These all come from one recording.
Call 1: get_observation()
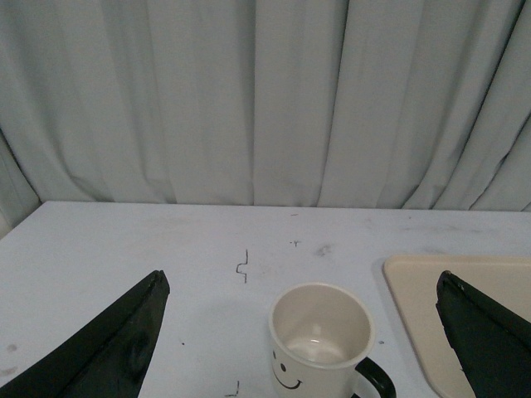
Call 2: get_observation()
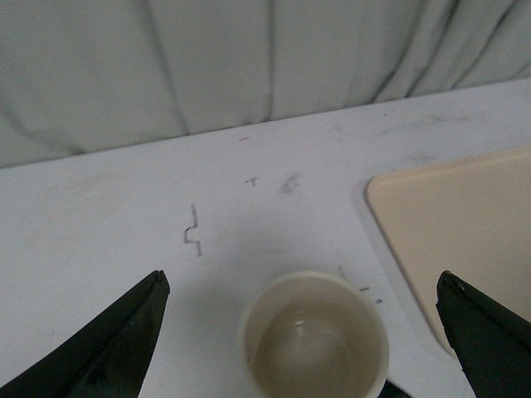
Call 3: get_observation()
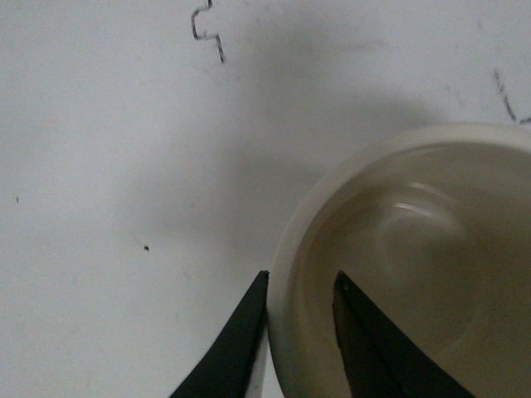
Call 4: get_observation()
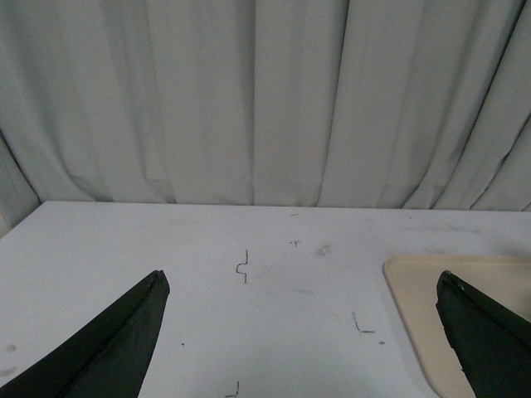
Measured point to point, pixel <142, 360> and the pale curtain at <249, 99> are 45.3 centimeters apart.
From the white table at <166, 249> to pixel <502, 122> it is 54.7 centimeters.
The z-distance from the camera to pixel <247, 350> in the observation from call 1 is 36.6 centimeters.
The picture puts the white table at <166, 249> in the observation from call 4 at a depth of 51.4 centimeters.
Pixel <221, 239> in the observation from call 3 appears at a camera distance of 17.4 centimeters.
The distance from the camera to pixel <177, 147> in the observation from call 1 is 53.6 centimeters.
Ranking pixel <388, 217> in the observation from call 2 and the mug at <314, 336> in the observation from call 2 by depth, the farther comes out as pixel <388, 217> in the observation from call 2.
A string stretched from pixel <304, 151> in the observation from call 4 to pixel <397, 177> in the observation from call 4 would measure 17.4 centimeters.
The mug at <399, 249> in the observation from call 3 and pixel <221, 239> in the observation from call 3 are 8.7 centimeters apart.
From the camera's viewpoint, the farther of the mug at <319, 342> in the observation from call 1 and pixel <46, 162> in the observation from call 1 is pixel <46, 162> in the observation from call 1.
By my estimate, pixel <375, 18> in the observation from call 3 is 17.7 centimeters from the camera.
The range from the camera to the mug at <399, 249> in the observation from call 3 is 14.7 centimeters.
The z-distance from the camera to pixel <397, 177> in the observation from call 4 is 57.5 centimeters.
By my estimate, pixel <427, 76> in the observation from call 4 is 47.3 centimeters from the camera.
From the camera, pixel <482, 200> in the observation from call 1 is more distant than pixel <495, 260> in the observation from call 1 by 11.3 centimeters.
